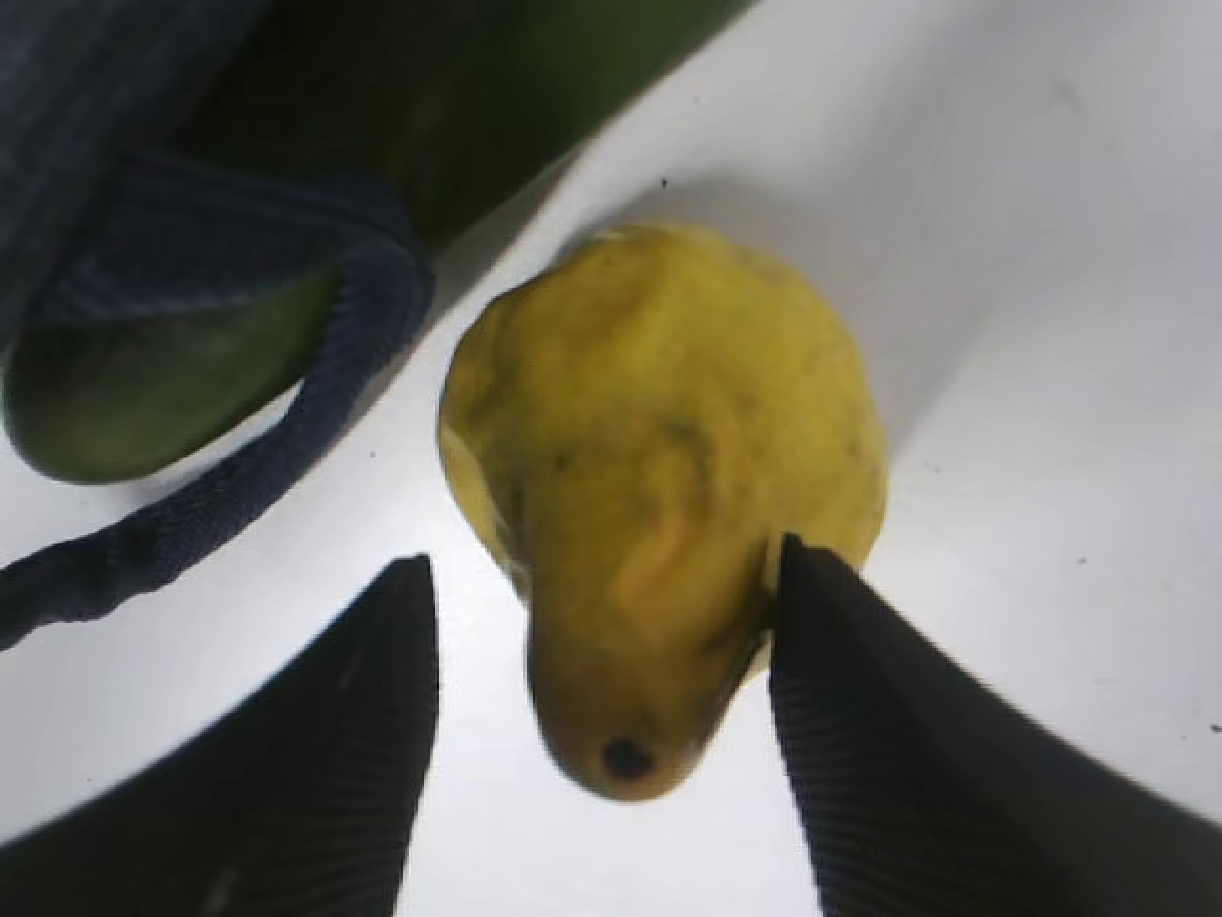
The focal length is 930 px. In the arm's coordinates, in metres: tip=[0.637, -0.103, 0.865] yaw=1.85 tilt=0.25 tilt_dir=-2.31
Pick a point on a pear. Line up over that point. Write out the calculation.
Pear: at (659, 518)
Where the gripper would land: (606, 620)
Error right in the picture ≈ 0.007 m
Error up in the picture ≈ 0.016 m
Picture right, in the arm's axes = (cos(yaw), sin(yaw)) = (cos(1.85), sin(1.85)) = (-0.276, 0.961)
Picture up, in the arm's axes = (-sin(yaw), cos(yaw)) = (-0.961, -0.276)
Move = error right × picture right + error up × picture up = 0.007 × (-0.276, 0.961) + 0.016 × (-0.961, -0.276) = (-0.017, 0.002) m
New position = tip + move = (0.637, -0.103) + (-0.017, 0.002) = (0.620, -0.101) m
Length of the move = √((-0.017)² + 0.002²) = 0.017 m
Lined up before moving (within 0.02 m)? 0.017 < 0.02, so yes
